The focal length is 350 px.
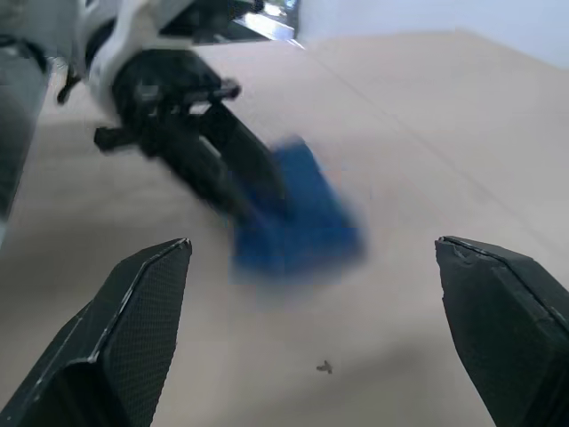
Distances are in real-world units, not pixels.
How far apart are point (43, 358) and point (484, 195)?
1.063 ft

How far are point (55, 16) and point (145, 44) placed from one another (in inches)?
2.34

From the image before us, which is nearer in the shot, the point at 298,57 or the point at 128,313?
the point at 128,313

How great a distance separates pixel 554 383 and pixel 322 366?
134mm

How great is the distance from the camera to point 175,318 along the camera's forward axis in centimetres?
8.9

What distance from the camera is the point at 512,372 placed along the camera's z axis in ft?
0.218

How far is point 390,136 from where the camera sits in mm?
366

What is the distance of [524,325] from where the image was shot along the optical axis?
63 mm

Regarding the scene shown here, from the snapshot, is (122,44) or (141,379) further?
(122,44)

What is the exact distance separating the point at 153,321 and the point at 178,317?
18mm

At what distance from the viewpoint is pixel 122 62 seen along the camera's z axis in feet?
0.597

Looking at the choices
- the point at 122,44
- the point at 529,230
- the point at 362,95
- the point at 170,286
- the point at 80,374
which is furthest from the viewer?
the point at 362,95

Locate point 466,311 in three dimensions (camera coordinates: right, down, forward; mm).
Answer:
(44, 24, 83)

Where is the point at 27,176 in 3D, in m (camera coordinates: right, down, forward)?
(-0.217, -0.031, 0.298)

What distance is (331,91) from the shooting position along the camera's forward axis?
0.452 metres

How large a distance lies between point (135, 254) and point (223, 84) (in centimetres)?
15.2

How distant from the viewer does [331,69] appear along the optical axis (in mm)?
508

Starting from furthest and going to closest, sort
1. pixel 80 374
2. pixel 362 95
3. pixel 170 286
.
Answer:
pixel 362 95 → pixel 170 286 → pixel 80 374

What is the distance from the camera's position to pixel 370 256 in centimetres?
23.2

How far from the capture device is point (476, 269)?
78mm

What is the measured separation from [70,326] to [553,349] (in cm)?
8.3

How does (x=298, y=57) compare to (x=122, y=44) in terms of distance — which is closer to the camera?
(x=122, y=44)

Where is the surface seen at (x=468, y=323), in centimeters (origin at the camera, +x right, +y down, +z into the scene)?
(4.5, 2.6, 8.2)
